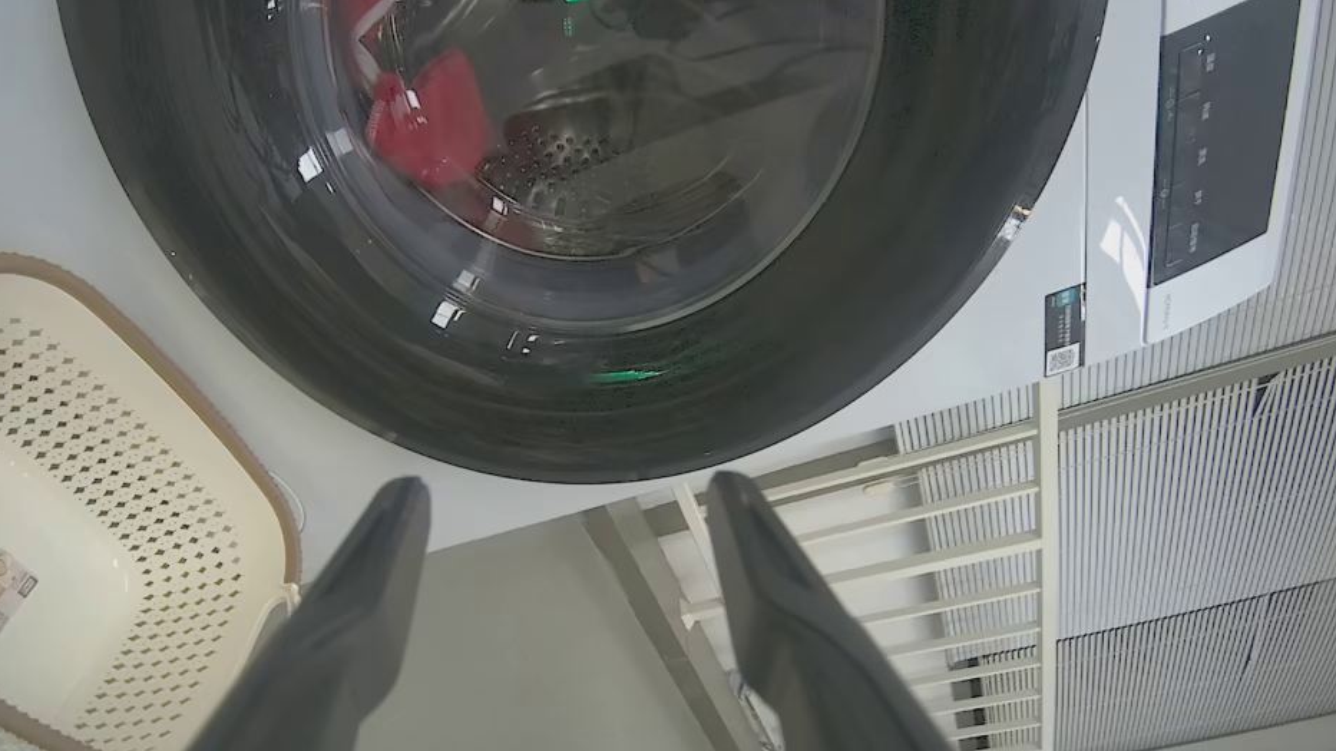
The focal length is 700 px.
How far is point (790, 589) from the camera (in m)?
0.079
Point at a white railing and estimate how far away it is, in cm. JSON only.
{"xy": [1047, 589], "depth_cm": 193.1}
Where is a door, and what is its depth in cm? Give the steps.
Location: (939, 241)
Opposite edges: (121, 182), (1045, 182)
Size in the image = 1045 - 121 = 924 px
Physical size ~ 48.3 cm
Depth = focal length * physical size / size in the image = 700 * 48.3 / 924 = 36.6 cm
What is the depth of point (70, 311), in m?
0.443
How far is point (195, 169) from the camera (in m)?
0.374
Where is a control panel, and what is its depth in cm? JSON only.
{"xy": [1219, 125], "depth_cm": 37.6}
